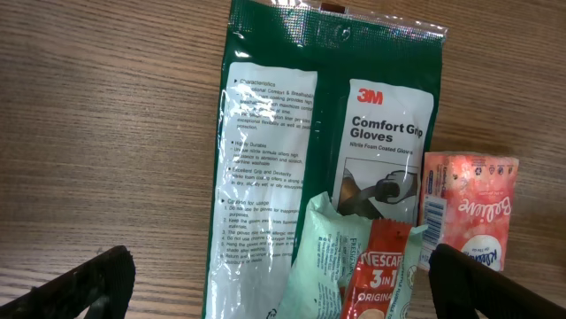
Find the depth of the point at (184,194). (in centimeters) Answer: 17.4 cm.
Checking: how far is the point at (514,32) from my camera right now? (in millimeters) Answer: 195 mm.
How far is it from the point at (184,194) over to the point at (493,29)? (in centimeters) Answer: 23.1 cm.
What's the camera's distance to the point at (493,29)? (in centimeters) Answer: 19.3 cm.
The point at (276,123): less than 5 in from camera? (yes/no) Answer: No.
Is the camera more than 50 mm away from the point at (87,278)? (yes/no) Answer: Yes.
